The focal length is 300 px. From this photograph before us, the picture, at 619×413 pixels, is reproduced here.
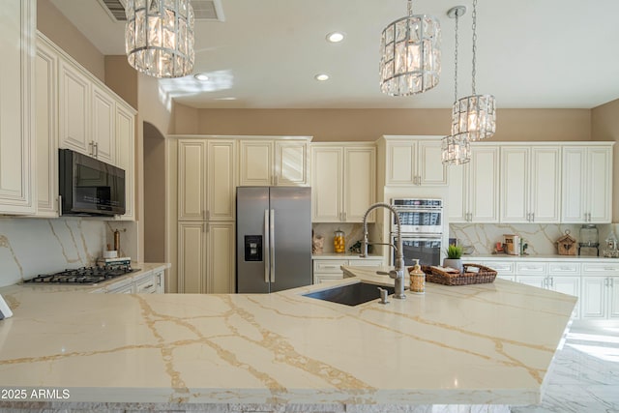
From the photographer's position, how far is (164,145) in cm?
383

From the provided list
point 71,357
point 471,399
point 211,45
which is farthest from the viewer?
point 211,45

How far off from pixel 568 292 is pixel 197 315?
4.55 m

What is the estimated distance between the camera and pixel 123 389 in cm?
70

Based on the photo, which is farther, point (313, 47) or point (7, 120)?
point (313, 47)

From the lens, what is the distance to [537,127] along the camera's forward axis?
438 centimetres

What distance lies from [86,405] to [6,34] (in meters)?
1.63

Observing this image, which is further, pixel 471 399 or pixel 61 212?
pixel 61 212

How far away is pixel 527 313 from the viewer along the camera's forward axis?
1296 millimetres

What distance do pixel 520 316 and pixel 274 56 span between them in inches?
114

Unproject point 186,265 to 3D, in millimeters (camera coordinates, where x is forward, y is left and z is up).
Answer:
(3832, 1576, -754)

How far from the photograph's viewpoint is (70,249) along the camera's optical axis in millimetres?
2475

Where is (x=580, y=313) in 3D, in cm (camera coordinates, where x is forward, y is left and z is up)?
(372, -337, -133)

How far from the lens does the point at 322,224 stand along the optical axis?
4375 millimetres

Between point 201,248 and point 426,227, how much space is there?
112 inches

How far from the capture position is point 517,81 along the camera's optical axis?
349 cm

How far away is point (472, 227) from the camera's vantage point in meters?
4.33

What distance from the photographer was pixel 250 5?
89.7 inches

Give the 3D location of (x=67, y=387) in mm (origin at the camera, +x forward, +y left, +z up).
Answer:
(709, 573, -428)

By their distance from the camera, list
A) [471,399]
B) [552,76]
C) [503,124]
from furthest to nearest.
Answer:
[503,124]
[552,76]
[471,399]

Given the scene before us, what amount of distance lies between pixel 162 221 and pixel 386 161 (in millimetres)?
2958

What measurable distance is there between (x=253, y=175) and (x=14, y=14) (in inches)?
104

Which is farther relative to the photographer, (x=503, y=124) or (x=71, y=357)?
(x=503, y=124)
